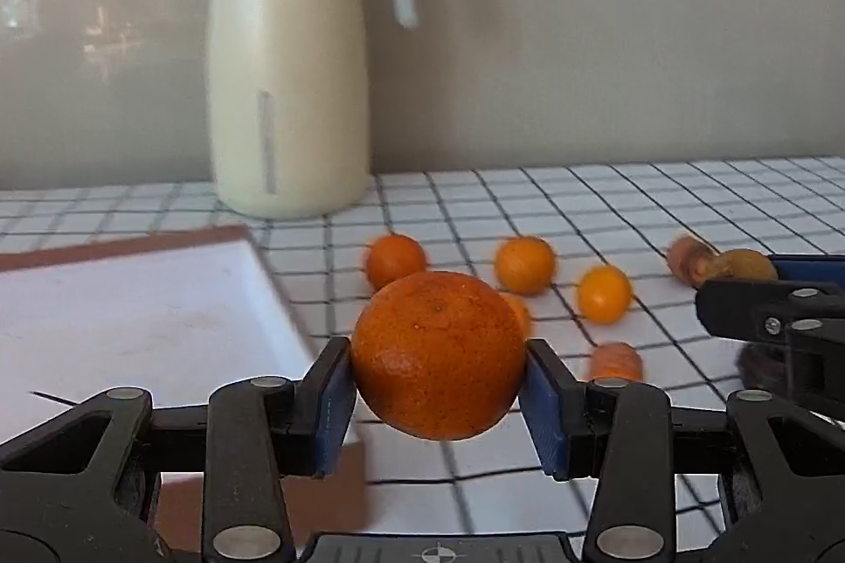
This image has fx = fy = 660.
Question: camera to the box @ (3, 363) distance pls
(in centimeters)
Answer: Approx. 30 centimeters.

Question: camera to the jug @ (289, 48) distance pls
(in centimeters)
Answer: Approx. 48 centimeters.

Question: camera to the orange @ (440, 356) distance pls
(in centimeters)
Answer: Approx. 13 centimeters.

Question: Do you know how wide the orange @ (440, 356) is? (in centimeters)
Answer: Approx. 4 centimeters.

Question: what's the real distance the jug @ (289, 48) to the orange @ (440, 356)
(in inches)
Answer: Approx. 15 inches.

